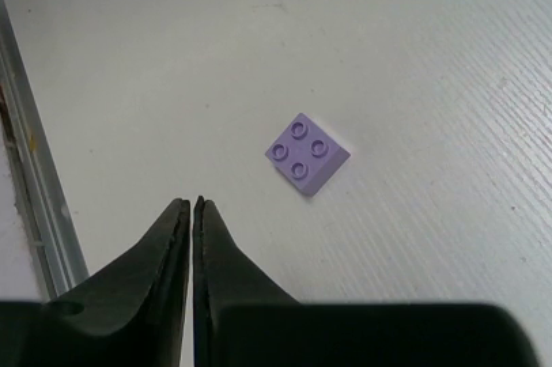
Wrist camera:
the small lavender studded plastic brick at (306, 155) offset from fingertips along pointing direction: 10 cm
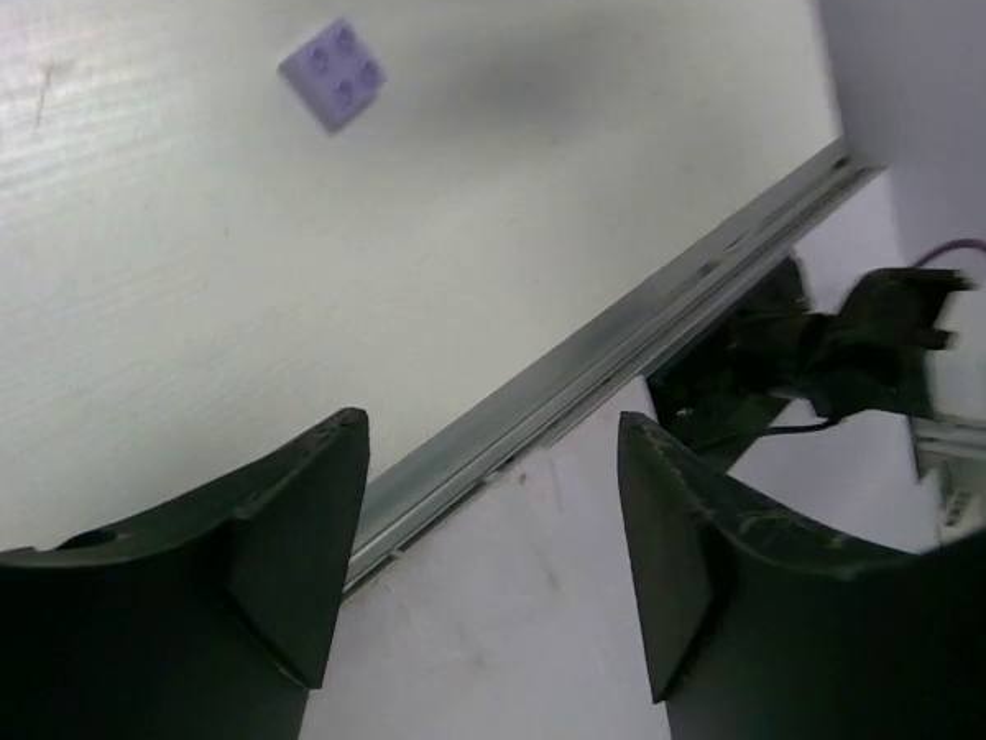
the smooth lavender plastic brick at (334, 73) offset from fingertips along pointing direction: 18 cm
